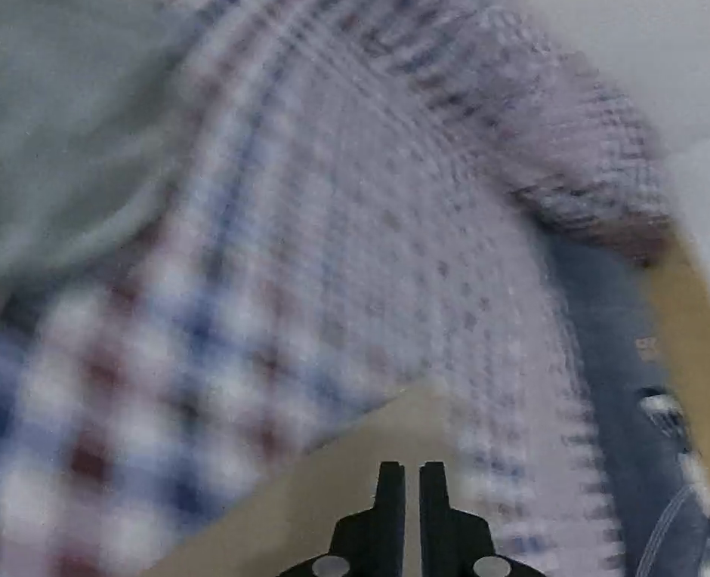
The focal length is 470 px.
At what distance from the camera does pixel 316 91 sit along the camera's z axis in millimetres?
496

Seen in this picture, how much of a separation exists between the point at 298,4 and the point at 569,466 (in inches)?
31.37

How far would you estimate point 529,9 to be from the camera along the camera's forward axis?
3.300 ft

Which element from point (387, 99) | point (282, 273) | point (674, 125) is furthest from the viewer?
point (674, 125)

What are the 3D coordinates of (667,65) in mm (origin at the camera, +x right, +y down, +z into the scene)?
(909, -732, 1066)

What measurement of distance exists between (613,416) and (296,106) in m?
0.794

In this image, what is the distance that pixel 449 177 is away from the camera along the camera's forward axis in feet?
2.392

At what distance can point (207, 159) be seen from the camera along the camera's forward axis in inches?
12.65

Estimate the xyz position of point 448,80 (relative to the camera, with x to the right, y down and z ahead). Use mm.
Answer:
(147, -359, 726)

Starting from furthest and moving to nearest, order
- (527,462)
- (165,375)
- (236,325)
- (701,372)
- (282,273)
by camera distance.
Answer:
(701,372) > (527,462) > (282,273) > (236,325) > (165,375)

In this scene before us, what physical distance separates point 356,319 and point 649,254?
3.581 ft

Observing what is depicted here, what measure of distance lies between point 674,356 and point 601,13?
3.180 ft

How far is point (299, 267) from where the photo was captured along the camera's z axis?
34.7cm

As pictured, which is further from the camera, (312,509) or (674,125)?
(674,125)

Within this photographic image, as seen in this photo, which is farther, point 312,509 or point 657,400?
point 657,400

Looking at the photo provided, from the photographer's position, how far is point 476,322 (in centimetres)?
56.2

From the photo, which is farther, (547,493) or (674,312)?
(674,312)

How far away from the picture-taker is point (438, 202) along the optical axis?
2.089 feet

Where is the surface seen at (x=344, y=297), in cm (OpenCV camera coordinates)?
(-0.8, 0.8, 37.2)

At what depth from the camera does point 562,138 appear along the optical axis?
2.725ft

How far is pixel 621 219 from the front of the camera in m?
0.987

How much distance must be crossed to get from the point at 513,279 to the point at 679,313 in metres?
0.681

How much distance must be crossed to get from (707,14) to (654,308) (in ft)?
3.091
